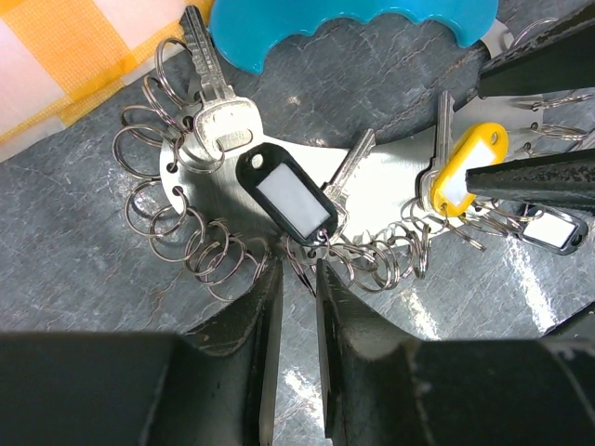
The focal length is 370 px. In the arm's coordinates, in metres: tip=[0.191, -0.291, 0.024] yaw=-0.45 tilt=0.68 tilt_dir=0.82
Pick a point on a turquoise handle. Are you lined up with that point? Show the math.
Turquoise handle: pixel (246, 27)
Where the gripper would land if it went straight down: (292, 260)
Gap right in the picture ≈ -0.018 m
Gap up in the picture ≈ 0.091 m
Picture right, in the arm's axes = (cos(yaw), sin(yaw)) = (cos(-0.45), sin(-0.45)) = (0.900, -0.435)
Picture up, in the arm's axes = (-sin(yaw), cos(yaw)) = (0.435, 0.900)
Move = gap right × picture right + gap up × picture up = -0.018 × (0.900, -0.435) + 0.091 × (0.435, 0.900) = (0.023, 0.090) m
New position = tip + move = (0.191, -0.291) + (0.023, 0.090) = (0.214, -0.201) m
Length of the move = √(0.023² + 0.090²) = 0.093 m
Lined up (within 0.02 m)? 0.093 ≥ 0.02, so no
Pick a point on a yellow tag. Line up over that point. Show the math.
Yellow tag: pixel (482, 148)
Where the gripper would land if it went straight down: (292, 260)
Gap right in the picture ≈ 0.086 m
Gap up in the picture ≈ 0.047 m
Picture right, in the arm's axes = (cos(yaw), sin(yaw)) = (cos(-0.45), sin(-0.45)) = (0.900, -0.435)
Picture up, in the arm's axes = (-sin(yaw), cos(yaw)) = (0.435, 0.900)
Move = gap right × picture right + gap up × picture up = 0.086 × (0.900, -0.435) + 0.047 × (0.435, 0.900) = (0.098, 0.005) m
New position = tip + move = (0.191, -0.291) + (0.098, 0.005) = (0.289, -0.286) m
Length of the move = √(0.098² + 0.005²) = 0.098 m
Lined up before the move (within 0.02 m)? 0.098 ≥ 0.02, so no
